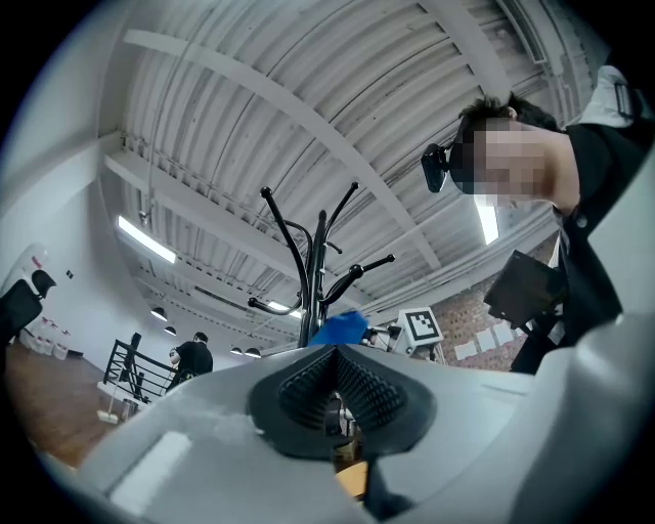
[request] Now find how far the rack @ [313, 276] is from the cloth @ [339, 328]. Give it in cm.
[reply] 12.4 centimetres
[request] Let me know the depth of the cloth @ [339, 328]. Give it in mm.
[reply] 256 millimetres
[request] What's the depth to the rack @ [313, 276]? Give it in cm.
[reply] 32.9 centimetres
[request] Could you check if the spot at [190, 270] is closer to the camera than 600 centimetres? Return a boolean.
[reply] True
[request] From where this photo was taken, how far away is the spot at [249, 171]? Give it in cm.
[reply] 144.9 centimetres
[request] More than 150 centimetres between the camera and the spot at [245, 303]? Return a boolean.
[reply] True
